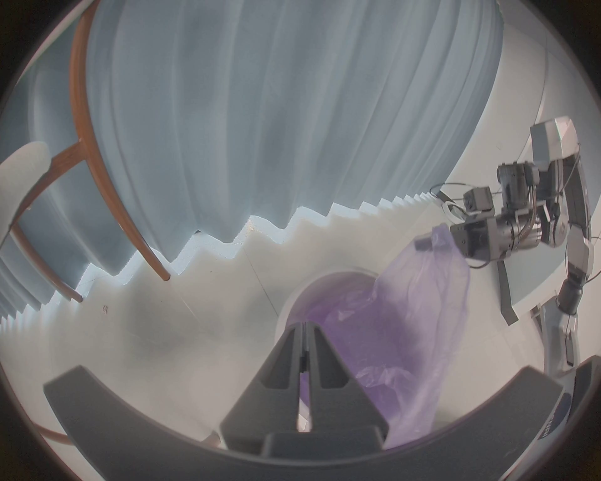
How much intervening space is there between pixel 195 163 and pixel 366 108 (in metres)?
0.52

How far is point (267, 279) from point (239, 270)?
0.321 feet

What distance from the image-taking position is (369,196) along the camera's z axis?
33.54 inches

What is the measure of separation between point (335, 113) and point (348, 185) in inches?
13.74

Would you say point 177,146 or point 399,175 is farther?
point 399,175

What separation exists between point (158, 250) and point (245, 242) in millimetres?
303

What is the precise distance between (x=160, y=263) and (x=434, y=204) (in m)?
2.10

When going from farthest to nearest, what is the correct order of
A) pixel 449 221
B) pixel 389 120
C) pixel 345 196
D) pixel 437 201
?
pixel 437 201, pixel 449 221, pixel 345 196, pixel 389 120

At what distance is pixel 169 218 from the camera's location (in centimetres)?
37.4

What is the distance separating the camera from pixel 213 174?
350 millimetres

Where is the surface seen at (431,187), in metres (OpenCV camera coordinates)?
(1.356, -0.549, 1.346)

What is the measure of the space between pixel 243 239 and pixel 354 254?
1.476 feet

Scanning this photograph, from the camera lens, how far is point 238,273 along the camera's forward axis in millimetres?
495

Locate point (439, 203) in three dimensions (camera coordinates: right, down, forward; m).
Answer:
(1.558, -0.410, 1.452)

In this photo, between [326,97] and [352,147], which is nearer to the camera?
[326,97]

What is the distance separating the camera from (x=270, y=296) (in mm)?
463

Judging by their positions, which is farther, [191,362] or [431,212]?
[431,212]

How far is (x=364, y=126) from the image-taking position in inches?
16.98

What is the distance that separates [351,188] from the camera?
2.407 feet

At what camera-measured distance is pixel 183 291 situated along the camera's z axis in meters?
0.41

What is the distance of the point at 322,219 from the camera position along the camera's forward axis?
2.528ft

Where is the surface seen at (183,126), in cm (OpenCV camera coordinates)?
(-27.6, -26.9, 28.0)

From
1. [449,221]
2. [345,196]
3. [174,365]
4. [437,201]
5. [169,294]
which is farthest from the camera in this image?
[437,201]
